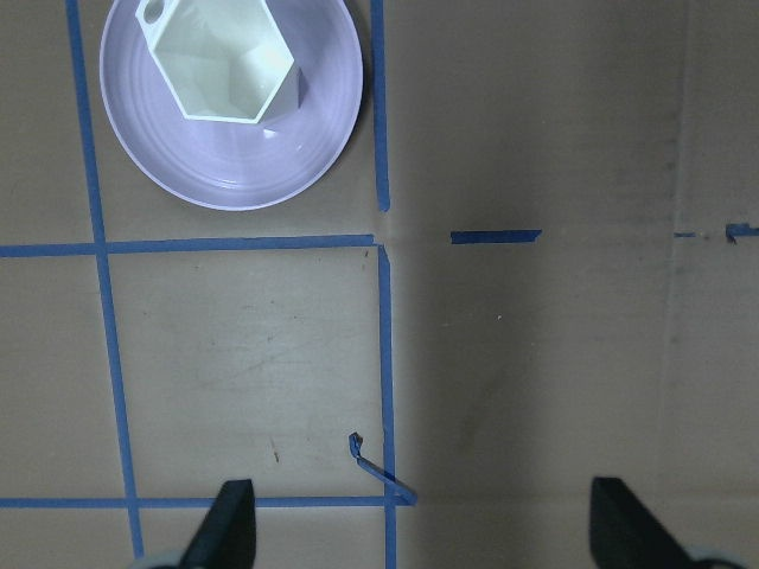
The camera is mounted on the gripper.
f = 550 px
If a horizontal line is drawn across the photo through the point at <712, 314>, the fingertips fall below it.
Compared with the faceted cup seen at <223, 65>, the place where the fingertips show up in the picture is lower.
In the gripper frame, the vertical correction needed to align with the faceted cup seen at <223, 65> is 20 centimetres up.
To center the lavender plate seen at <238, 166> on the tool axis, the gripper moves 13 centimetres to the left and 12 centimetres up.
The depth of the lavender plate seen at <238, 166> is 44 centimetres.
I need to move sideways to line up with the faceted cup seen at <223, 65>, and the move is 14 centimetres to the left.
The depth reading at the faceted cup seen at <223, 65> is 43 centimetres.
